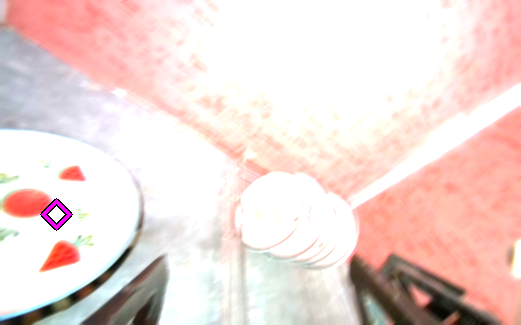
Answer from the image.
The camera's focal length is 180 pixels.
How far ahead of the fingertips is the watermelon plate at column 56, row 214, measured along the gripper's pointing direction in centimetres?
11.5 centimeters ahead.
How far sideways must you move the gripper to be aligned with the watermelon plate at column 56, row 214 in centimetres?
Best guess: 24.6 centimeters to the left.
